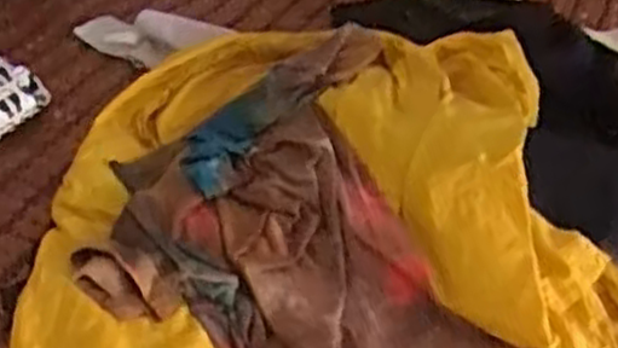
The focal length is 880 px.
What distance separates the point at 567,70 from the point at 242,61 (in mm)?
318

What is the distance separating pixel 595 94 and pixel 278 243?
37.7 cm

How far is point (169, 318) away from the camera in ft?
1.94

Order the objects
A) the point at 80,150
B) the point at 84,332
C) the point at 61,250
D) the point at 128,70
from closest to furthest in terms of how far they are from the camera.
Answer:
the point at 84,332, the point at 61,250, the point at 80,150, the point at 128,70

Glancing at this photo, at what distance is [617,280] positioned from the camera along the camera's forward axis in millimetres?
645

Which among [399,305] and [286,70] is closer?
[399,305]

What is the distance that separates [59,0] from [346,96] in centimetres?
36.8

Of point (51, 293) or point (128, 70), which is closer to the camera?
point (51, 293)

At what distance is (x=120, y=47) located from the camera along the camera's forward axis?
0.89 m

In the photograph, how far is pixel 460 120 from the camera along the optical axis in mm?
718

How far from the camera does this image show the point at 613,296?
644mm

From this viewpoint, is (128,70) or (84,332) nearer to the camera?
(84,332)

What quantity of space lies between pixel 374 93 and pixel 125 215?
0.24m

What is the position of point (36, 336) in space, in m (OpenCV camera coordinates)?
(-0.181, 0.108, 0.566)

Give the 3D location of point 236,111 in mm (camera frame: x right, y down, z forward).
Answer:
(-64, -54, 780)

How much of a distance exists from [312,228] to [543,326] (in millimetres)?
182

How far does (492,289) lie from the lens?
615mm

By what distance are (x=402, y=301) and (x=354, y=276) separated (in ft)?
0.13

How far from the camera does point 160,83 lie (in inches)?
31.80

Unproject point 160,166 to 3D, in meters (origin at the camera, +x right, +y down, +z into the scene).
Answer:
(-0.124, -0.007, 0.727)

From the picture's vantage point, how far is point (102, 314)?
57.6 cm

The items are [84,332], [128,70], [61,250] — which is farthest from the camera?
[128,70]

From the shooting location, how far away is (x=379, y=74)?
80.6 centimetres
